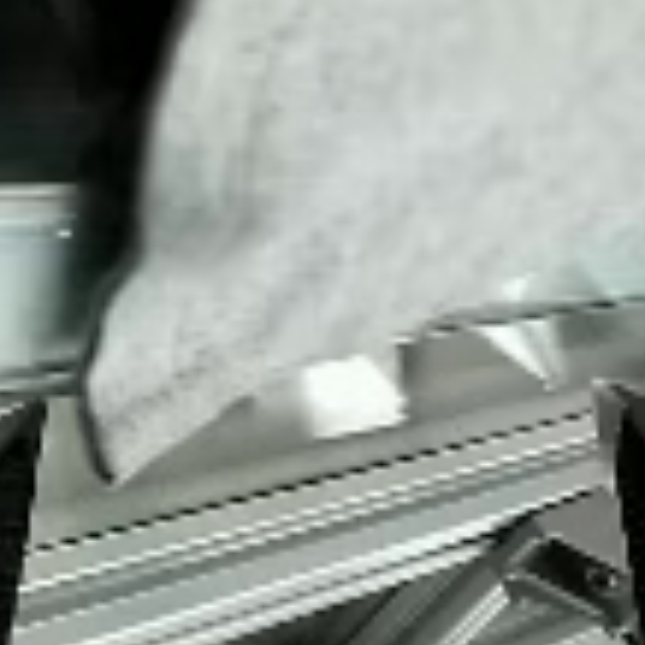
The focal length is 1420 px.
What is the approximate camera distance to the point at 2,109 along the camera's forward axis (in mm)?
157

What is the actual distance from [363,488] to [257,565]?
1.27 inches

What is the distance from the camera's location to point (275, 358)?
23.8 centimetres

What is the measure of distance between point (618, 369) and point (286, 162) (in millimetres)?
192

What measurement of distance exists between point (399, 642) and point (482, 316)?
0.473 feet

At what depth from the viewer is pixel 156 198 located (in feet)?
0.606

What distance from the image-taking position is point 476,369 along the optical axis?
309mm

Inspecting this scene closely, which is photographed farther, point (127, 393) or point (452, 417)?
point (452, 417)

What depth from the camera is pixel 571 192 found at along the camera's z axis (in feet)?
0.836

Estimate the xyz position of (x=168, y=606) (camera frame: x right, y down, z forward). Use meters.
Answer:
(-0.030, 0.055, 0.281)

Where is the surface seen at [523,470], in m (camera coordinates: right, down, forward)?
(0.048, 0.035, 0.340)

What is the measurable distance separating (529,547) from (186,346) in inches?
5.79

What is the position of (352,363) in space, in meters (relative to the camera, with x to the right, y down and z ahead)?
(0.006, 0.008, 0.268)

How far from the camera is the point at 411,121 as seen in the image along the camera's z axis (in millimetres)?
207

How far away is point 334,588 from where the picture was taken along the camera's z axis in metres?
0.303

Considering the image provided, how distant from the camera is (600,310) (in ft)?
1.038

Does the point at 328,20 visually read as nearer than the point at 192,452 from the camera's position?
Yes

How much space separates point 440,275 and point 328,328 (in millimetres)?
24

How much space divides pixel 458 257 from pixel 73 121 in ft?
0.327

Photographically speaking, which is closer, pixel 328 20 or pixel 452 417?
pixel 328 20

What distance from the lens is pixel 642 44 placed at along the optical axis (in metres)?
0.233

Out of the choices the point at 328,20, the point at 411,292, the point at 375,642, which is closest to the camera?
the point at 328,20

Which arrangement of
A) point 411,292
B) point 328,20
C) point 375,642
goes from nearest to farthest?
point 328,20, point 411,292, point 375,642
